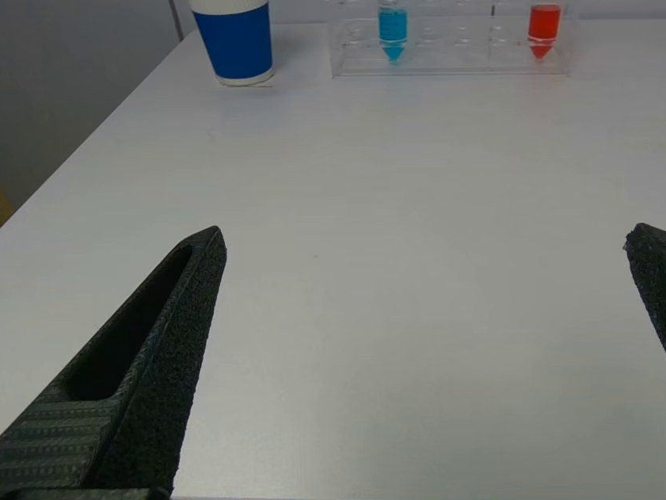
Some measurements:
Checking the point at [645, 482] against the point at [316, 103], the farther from the camera turns out to be the point at [316, 103].
The point at [20, 42] and the point at [77, 316] sit about 67.2 centimeters from each other.
In camera coordinates, the point at [77, 316] has a depth of 30.7 centimeters.
The camera depth at the point at [20, 42] is 79.8 centimeters.
